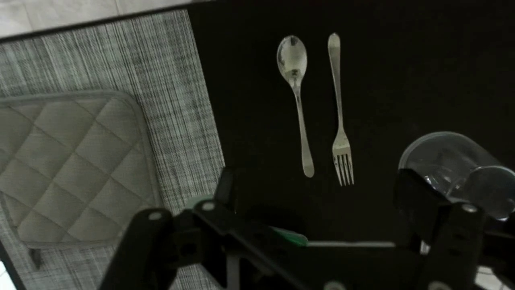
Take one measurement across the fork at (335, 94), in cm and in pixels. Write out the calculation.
Physical span: about 18.4 cm
Endpoints: (330, 35), (345, 185)
Span in pixels = sqrt((345 - 330)^2 + (185 - 35)^2) = 151 px
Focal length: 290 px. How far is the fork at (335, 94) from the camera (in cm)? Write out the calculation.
Distance from the camera = focal length * physical span / span in pixels = 290 * 18.4 / 151 = 35.3 cm
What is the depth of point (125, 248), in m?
0.090
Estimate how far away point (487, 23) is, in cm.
32.1
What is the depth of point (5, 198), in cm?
38.4
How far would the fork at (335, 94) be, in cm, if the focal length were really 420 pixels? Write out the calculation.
Distance from the camera = focal length * physical span / span in pixels = 420 * 18.4 / 151 = 51.2 cm
